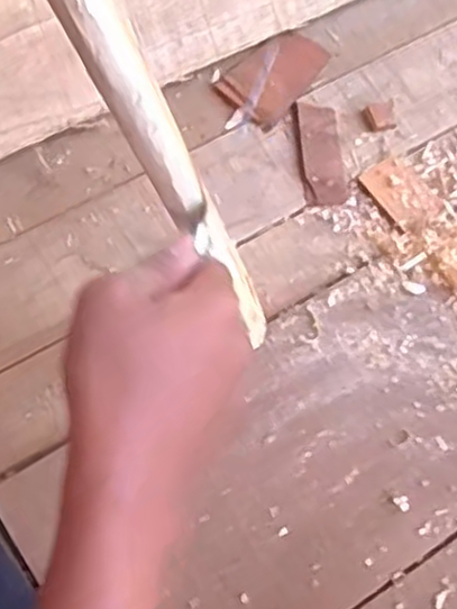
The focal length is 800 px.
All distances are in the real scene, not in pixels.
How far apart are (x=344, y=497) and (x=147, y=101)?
354 mm

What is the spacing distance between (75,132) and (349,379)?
0.285m

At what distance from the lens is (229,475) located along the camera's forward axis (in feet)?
1.864

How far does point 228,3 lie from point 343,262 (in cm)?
23.0

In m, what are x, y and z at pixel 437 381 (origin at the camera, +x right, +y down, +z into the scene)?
(0.157, 0.058, 0.621)

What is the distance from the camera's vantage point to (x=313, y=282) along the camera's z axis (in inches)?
24.97

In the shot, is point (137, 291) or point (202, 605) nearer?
point (137, 291)

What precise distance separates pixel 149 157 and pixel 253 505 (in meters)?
0.300

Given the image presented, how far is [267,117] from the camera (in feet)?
2.179

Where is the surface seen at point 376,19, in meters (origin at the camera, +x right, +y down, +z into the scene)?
(0.132, -0.255, 0.729)

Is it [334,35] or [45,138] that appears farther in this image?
[334,35]

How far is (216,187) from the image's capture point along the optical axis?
0.647m

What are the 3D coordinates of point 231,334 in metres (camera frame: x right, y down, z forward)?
(0.001, 0.014, 0.370)

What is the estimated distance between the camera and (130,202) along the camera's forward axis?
2.032ft

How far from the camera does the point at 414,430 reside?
0.605m

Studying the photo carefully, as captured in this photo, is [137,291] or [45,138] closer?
[137,291]

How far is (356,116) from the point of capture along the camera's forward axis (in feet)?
2.253

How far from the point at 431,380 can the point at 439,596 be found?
0.501 feet

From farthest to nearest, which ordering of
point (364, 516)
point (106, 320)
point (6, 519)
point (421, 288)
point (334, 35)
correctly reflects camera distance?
point (334, 35) > point (421, 288) > point (364, 516) > point (6, 519) > point (106, 320)

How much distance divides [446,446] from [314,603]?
150mm

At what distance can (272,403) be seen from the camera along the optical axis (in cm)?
58.9

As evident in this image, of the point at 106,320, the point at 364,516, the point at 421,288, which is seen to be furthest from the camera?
the point at 421,288

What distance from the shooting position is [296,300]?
0.625 meters
